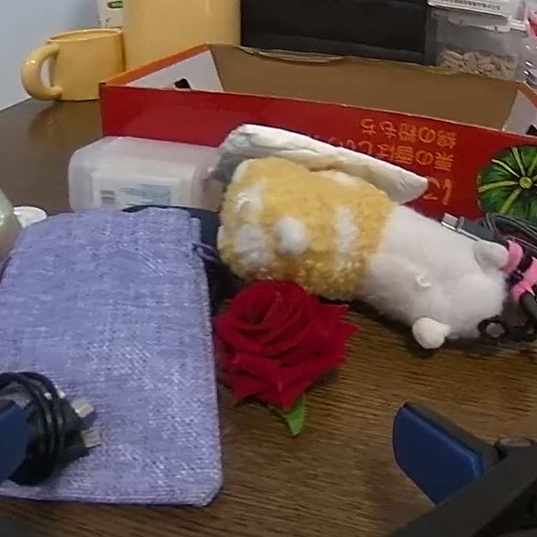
Q: When a scanner sweeps this picture from top to bottom, does it reach the yellow-and-white plush toy later than the purple pouch?
A: No.
Q: To crop away whatever lies beyond the red rose at (279, 339), on the side opposite the purple pouch, which edge of the image would you trim, right or left?
A: Right.
Q: If the robot kept only the left half of the image, would the part of the box at (491, 147) still be visible?
A: No.
Q: Scanning the image like a line of English text, which would you come to first, the yellow-and-white plush toy or the purple pouch?
A: The purple pouch.
